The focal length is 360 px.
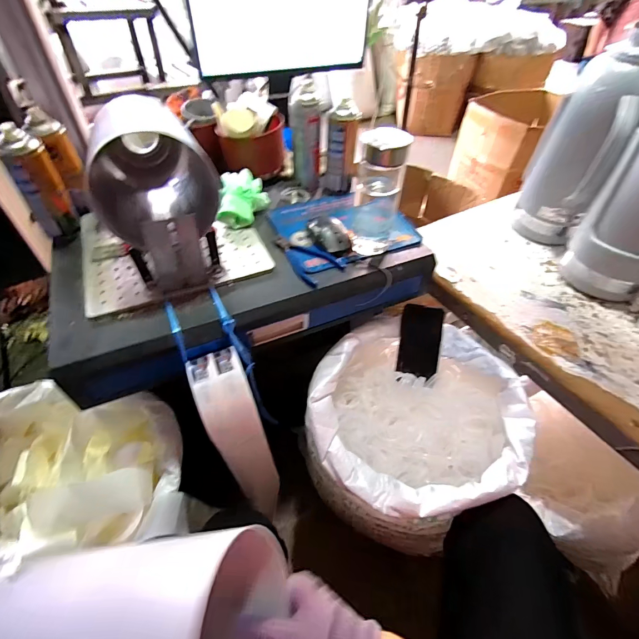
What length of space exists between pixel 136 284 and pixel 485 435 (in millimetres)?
653

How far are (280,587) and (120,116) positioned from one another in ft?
2.12

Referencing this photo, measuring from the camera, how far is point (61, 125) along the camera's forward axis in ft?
2.02

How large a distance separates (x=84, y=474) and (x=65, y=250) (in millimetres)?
401

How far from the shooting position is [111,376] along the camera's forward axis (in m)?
0.53

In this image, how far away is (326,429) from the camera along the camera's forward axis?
59.9 centimetres

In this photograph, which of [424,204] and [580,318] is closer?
[580,318]

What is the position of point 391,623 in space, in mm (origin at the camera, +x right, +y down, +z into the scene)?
(150, 631, 741)

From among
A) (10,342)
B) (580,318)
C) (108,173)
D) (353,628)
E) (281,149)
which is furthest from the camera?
(10,342)

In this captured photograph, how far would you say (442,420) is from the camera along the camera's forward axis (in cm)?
65.2

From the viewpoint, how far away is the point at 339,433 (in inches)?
25.44

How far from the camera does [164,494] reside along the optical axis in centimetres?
63.8

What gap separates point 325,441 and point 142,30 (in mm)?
1849

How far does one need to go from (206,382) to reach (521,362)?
53.6 centimetres

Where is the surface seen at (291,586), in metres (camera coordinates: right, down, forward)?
(-0.027, 0.255, 0.341)

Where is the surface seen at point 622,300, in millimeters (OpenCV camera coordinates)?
(597, -37, 701)

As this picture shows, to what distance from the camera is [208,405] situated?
490mm

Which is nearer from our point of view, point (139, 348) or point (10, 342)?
point (139, 348)

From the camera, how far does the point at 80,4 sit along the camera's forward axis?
1321mm

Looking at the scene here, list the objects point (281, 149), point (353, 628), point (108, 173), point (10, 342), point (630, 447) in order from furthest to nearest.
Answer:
1. point (10, 342)
2. point (281, 149)
3. point (108, 173)
4. point (630, 447)
5. point (353, 628)

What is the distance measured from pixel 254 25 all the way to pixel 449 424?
953 mm

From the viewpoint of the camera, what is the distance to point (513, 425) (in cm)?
58.9

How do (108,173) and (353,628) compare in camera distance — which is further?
(108,173)
